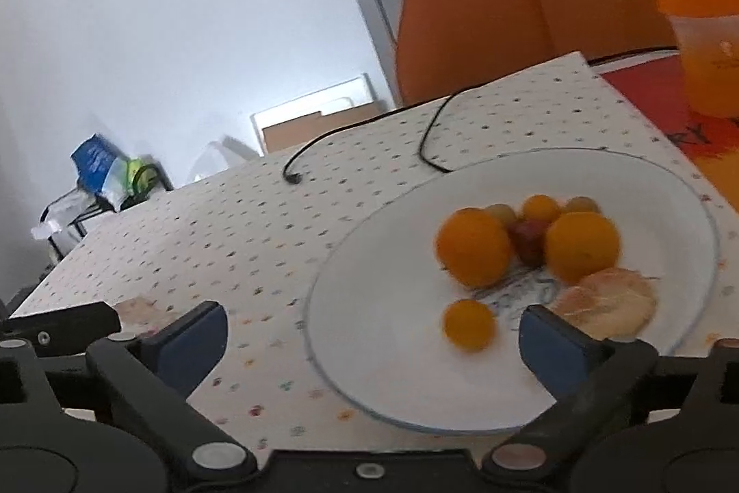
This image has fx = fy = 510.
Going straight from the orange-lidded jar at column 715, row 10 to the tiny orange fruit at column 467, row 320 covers 28.6 cm.
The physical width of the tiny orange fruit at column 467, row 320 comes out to 2.6 cm.
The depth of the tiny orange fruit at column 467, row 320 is 23.2 cm.
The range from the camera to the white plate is 27.4 cm.
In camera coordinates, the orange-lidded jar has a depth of 29.4 cm.
